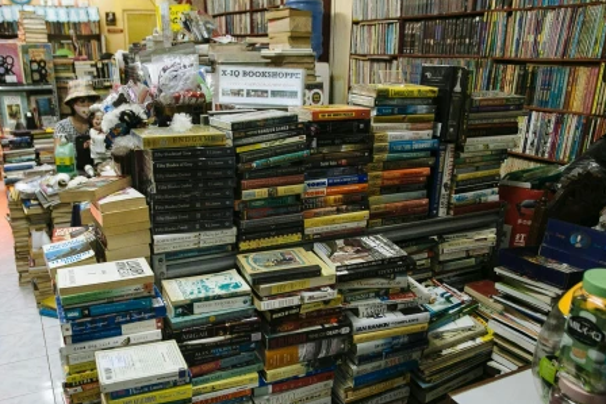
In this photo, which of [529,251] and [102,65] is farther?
[102,65]

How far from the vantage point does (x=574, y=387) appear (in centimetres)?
103

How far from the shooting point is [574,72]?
3053mm

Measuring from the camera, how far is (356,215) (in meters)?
2.02

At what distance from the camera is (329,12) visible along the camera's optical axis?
5124 mm

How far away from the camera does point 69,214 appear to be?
367cm

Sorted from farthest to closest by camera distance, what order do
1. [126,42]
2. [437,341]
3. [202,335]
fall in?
[126,42], [437,341], [202,335]

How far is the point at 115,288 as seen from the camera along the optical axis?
1531mm

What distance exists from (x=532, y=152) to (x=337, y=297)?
217cm

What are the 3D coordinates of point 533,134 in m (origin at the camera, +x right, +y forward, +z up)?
(1.47, 3.29, 0.42)

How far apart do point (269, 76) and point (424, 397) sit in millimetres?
1479

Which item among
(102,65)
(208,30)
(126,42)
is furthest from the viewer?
(126,42)

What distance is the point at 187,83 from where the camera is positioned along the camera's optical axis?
2205 mm

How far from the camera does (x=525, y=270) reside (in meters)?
1.93

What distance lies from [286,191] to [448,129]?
77cm

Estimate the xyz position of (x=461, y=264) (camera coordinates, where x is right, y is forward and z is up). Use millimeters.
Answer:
(764, 2405, -307)

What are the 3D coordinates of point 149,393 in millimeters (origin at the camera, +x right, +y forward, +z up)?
(-448, 1389, -561)

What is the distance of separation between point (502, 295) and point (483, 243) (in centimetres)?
42

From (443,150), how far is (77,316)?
1.58 meters

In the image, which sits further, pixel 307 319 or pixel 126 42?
pixel 126 42

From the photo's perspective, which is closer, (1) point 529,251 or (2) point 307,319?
(2) point 307,319

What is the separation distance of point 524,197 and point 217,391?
1.73 metres

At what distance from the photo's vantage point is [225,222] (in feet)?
5.99
